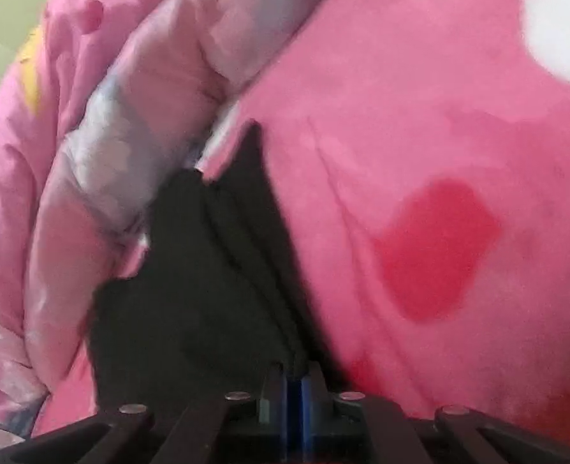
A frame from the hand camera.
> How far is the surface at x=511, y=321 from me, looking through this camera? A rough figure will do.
12 cm
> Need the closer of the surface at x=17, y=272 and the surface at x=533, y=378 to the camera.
the surface at x=533, y=378
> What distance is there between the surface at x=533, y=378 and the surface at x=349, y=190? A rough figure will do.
12 cm
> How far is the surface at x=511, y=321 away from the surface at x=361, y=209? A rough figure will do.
9 cm
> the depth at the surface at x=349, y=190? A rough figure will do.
21 cm
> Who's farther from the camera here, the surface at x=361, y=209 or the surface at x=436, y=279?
the surface at x=361, y=209
